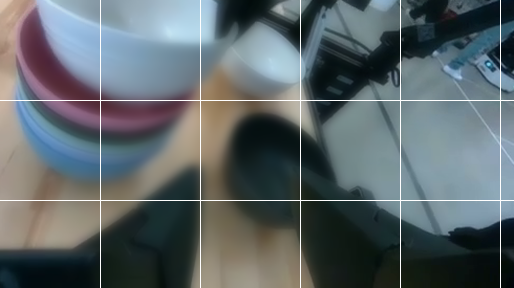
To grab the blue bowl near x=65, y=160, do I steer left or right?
Left.
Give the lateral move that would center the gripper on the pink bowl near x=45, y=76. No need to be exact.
Left by 5 inches.
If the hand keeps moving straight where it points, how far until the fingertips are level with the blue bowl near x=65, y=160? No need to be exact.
Around 6 inches.
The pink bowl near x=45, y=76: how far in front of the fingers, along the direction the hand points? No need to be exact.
Around 6 inches.
